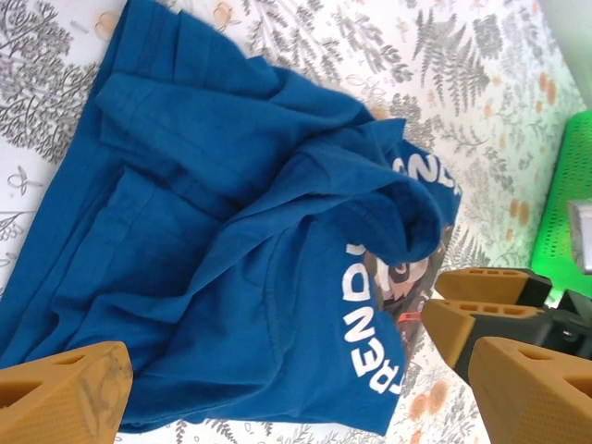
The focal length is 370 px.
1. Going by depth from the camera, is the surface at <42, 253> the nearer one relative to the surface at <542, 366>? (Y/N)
N
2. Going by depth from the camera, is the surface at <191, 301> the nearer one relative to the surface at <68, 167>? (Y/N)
N
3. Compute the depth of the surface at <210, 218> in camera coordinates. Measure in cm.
The range from the camera to the surface at <210, 218> is 21.7 cm.
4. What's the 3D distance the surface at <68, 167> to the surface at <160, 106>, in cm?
Measured in 3D, the distance from the surface at <68, 167> to the surface at <160, 106> is 5.4 cm.
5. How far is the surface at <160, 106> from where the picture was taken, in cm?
In camera coordinates, the surface at <160, 106> has a depth of 19.1 cm.
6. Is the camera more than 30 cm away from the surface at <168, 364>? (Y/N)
N
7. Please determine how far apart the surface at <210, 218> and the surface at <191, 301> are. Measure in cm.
The direct distance between the surface at <210, 218> and the surface at <191, 301> works out to 4.9 cm.
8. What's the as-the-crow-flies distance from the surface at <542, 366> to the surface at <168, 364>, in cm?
The distance from the surface at <542, 366> to the surface at <168, 364> is 17.0 cm.
